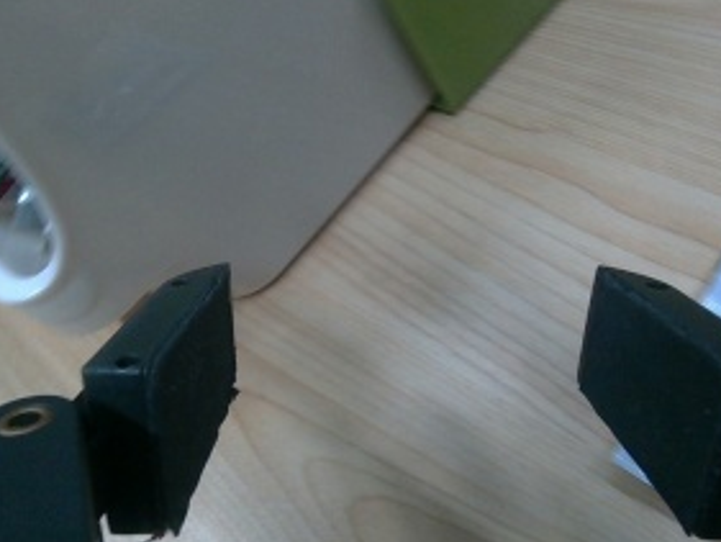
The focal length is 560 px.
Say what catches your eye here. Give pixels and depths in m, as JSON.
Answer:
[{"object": "box", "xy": [180, 111], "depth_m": 0.116}]

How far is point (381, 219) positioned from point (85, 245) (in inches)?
3.69

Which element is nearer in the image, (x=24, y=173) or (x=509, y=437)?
(x=24, y=173)

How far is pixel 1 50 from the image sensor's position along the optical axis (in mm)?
84

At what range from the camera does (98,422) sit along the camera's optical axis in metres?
0.07

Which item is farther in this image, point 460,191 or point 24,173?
point 460,191

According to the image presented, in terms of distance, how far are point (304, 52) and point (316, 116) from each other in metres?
0.02

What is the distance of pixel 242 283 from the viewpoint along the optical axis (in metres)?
0.16

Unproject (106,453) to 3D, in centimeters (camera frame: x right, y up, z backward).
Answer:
(-3.0, -2.2, -6.5)

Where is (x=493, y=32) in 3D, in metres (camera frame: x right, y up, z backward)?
(0.046, 0.082, -0.193)

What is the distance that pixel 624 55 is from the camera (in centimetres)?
20.4

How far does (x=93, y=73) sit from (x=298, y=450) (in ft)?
0.32

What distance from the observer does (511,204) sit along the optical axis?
174 mm

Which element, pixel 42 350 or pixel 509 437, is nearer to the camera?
pixel 509 437

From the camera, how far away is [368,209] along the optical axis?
18.3 centimetres

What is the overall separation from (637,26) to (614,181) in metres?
0.08

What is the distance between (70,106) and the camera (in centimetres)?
9.6

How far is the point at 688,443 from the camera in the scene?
0.07m
